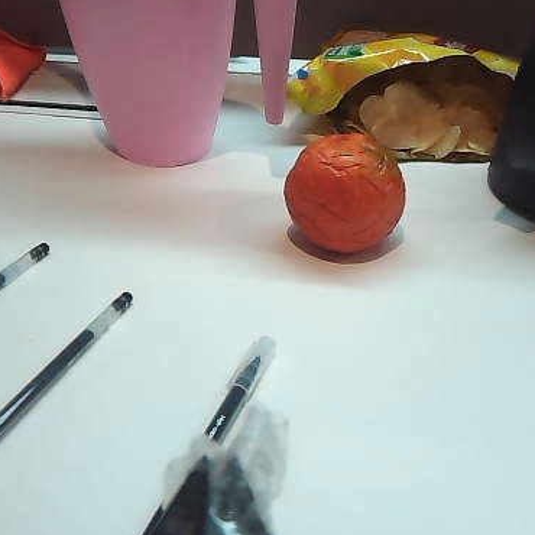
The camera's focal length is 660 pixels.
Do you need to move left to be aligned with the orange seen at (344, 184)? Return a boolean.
false

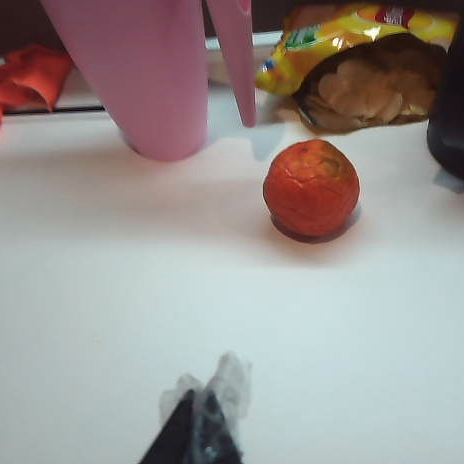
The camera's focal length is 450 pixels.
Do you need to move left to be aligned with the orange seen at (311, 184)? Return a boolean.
false

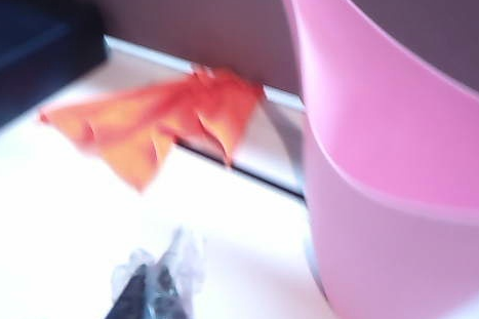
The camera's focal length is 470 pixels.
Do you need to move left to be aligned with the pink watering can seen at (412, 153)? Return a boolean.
false

